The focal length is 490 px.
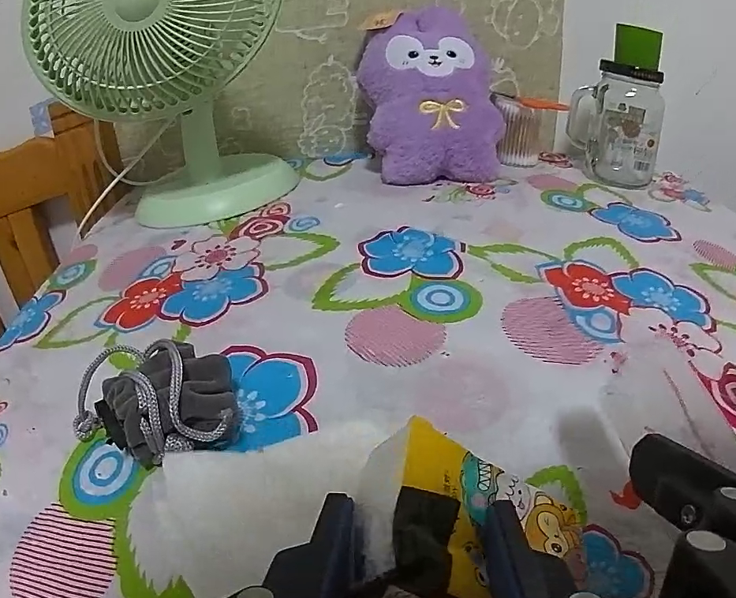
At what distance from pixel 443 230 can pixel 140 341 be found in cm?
23.2

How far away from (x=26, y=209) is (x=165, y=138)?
21.9cm

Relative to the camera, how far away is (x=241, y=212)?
0.435m

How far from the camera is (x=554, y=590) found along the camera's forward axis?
71mm

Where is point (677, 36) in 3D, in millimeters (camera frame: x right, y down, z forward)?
(409, -394, 508)

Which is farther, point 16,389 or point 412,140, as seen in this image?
point 412,140

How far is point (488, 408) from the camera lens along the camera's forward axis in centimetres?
20.8

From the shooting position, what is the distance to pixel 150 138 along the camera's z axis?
1.819ft

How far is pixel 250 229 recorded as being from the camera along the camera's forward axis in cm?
40.0

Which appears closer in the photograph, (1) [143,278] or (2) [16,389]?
(2) [16,389]

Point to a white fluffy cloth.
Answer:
(237, 504)

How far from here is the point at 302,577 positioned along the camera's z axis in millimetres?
80

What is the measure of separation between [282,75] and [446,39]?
0.637ft

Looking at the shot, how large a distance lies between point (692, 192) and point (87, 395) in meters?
0.633

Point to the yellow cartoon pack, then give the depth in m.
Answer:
(474, 504), 0.115 m

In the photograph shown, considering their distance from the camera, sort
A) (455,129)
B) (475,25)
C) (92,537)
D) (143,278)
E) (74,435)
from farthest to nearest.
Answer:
(475,25)
(455,129)
(143,278)
(74,435)
(92,537)

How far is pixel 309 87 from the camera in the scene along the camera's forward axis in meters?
0.546

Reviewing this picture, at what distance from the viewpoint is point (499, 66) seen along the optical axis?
545 millimetres

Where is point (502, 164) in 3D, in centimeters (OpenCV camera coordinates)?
(15.0, -15.9, 53.3)
